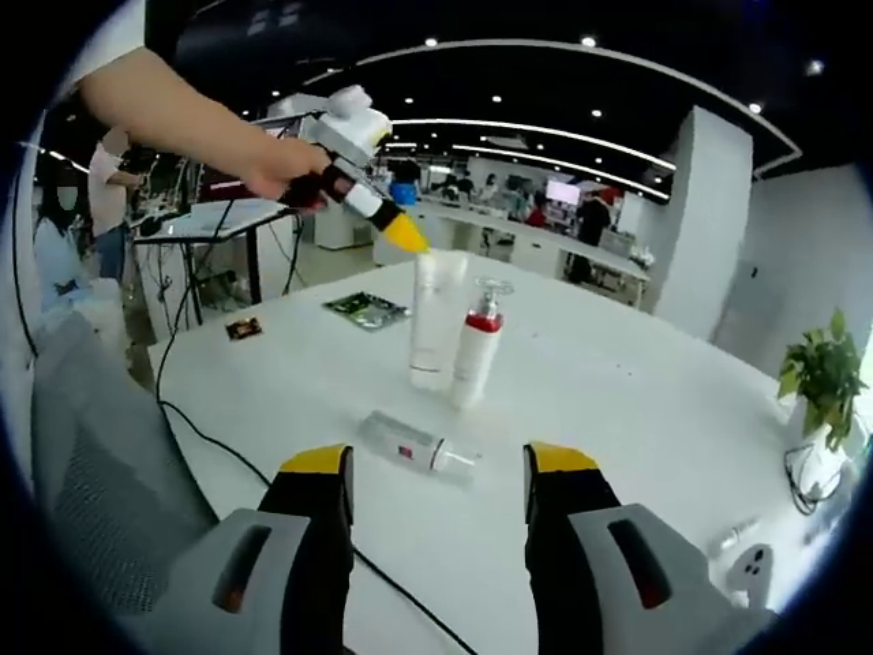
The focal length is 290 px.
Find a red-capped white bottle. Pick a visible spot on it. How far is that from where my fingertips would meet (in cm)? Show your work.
Where the fingertips would meet: at (462, 439), depth ≈ 12.8 cm
Red-capped white bottle: at (483, 324), depth ≈ 30.2 cm
Forward = object depth − fingertip depth = 30.2 − 12.8 = 17.4 cm
Right of the fingertips ≈ 3.6 cm
Down from the fingertips ≈ -5.3 cm
Distance = √(forward² + right² + down²) = √(17.4² + 3.6² + (-5.3)²) = 18.5 cm
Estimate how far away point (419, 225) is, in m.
2.844
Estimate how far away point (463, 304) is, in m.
0.319
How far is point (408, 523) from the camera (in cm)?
20.7
